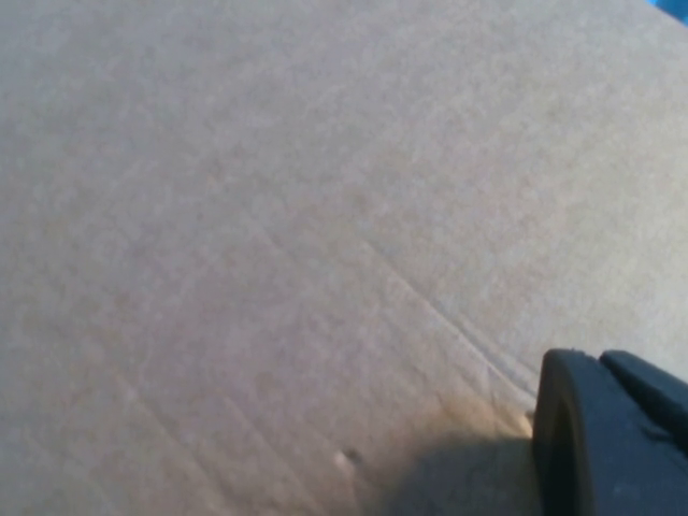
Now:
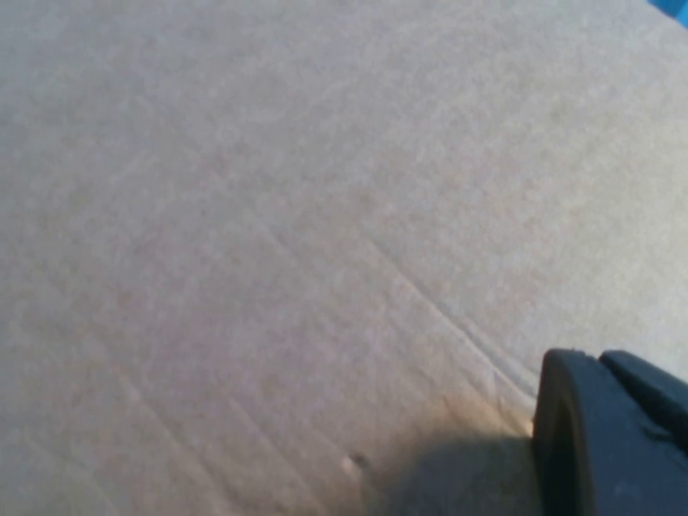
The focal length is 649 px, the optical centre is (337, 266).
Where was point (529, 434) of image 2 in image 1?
moved
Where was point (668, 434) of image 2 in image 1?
on the gripper
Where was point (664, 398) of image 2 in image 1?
on the gripper
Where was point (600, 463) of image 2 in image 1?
on the gripper
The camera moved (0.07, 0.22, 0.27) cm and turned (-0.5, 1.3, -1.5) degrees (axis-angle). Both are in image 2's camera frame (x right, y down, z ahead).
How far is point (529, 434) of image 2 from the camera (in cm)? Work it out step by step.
Same point in image 1: it moved, so can't triangulate
Depth ≈ 12.1 cm
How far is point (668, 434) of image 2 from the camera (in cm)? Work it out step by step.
Same point in image 1: it moves with the camera, so can't triangulate
Depth ≈ 8.6 cm
